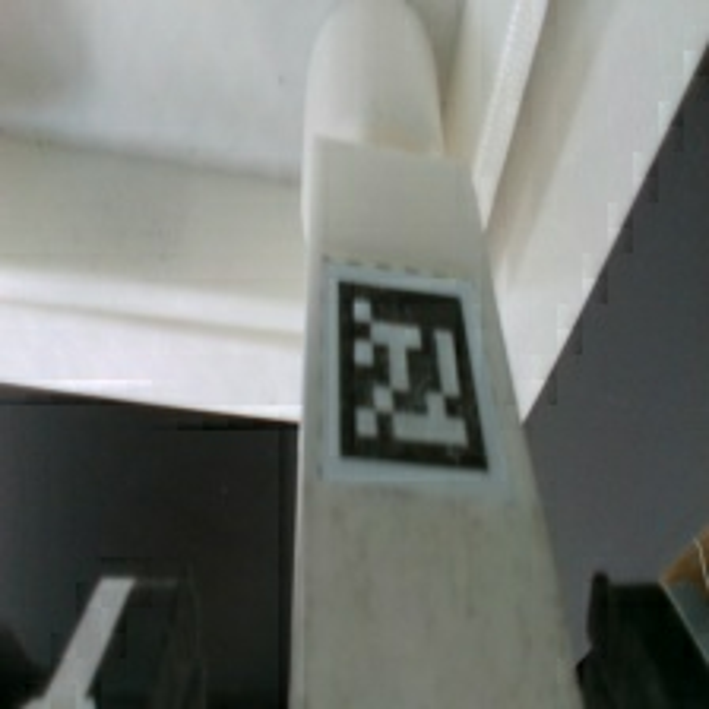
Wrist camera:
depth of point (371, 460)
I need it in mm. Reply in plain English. The camera sees point (371, 460) at a depth of 63 mm.
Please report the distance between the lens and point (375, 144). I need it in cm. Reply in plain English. The camera is separated from point (375, 144) by 10.2 cm.
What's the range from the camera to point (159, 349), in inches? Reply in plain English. From the viewpoint of this photo, point (159, 349) is 5.1 in away.
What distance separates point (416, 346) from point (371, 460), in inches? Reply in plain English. The Euclidean distance from point (416, 346) to point (371, 460) measures 0.6 in.
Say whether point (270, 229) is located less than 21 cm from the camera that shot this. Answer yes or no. yes
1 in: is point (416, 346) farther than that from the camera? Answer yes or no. yes
